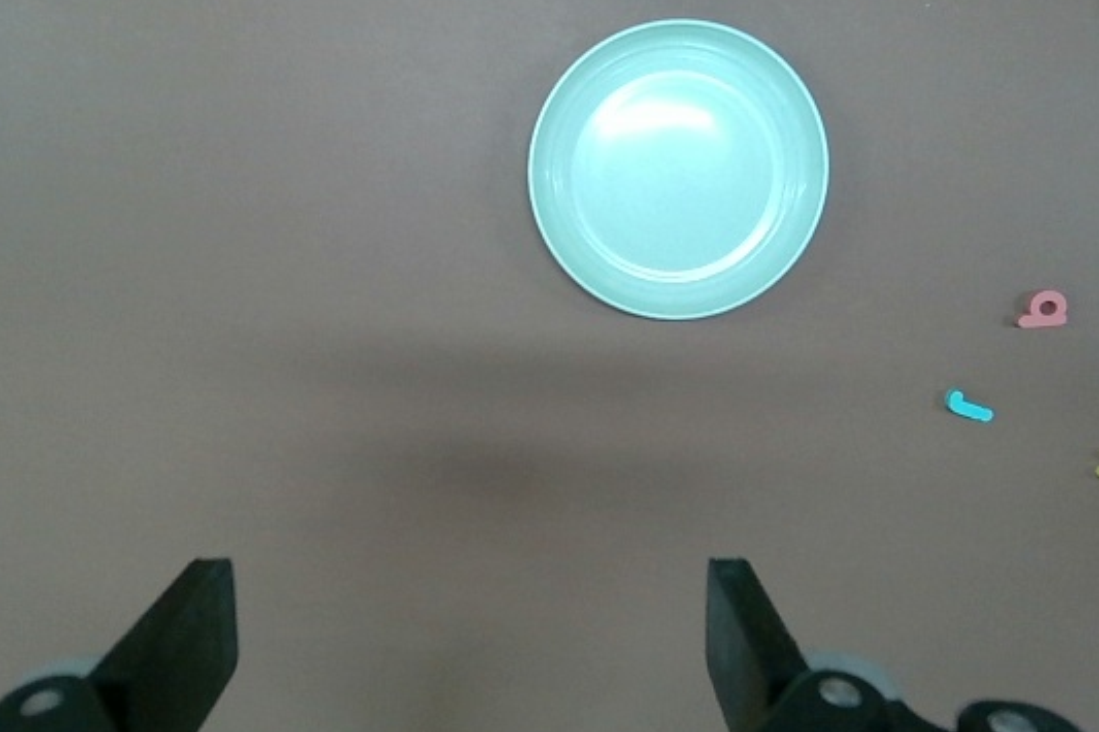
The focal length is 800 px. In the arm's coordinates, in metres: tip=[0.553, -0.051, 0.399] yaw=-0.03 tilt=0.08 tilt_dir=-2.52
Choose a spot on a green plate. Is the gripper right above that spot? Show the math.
Green plate: pixel (679, 151)
Where the gripper would land: (545, 283)
Gap right in the picture: about 0.093 m
Gap up in the picture: about 0.090 m
Picture right, in the arm's axes = (cos(yaw), sin(yaw)) = (cos(-0.03), sin(-0.03)) = (1.000, -0.030)
Picture up, in the arm's axes = (-sin(yaw), cos(yaw)) = (0.030, 1.000)
Move = gap right * picture right + gap up * picture up = 0.093 * (1.000, -0.030) + 0.090 * (0.030, 1.000) = (0.096, 0.087) m
New position = tip + move = (0.553, -0.051) + (0.096, 0.087) = (0.649, 0.036) m
Distance to move = sqrt(0.096^2 + 0.087^2) = 0.130 m
Lined up (within 0.02 m)? 0.130 >= 0.02, so no
